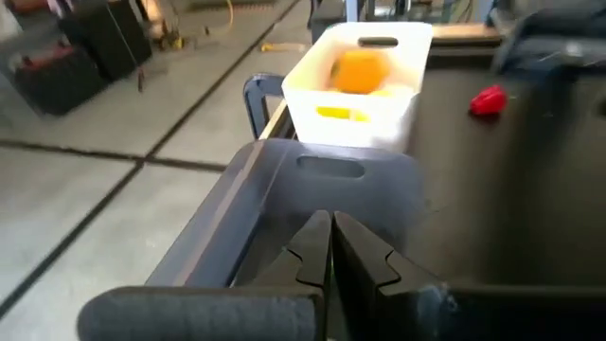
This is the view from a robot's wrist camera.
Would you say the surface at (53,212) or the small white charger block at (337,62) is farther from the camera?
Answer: not found
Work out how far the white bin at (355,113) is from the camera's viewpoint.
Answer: 0.305 meters
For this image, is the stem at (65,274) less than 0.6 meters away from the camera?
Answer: no stem in this image
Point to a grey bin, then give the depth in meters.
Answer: (312,185), 0.269 meters
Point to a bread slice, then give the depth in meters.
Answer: no bread slice in view
